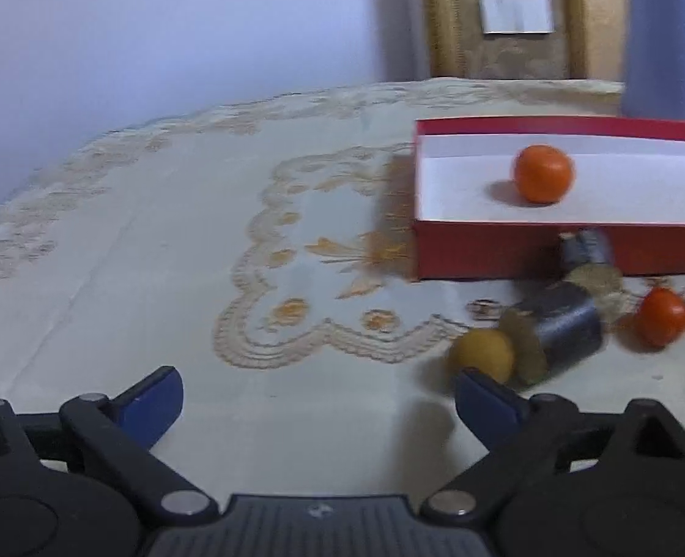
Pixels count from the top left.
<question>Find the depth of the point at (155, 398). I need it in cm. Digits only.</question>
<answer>12</answer>
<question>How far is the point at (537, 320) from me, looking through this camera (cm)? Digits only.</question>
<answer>16</answer>
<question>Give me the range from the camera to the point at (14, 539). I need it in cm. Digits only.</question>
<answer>4</answer>
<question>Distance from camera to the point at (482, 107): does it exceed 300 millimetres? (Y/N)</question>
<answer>Y</answer>
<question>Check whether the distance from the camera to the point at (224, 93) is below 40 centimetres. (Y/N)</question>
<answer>N</answer>
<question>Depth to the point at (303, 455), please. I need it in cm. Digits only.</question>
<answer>16</answer>
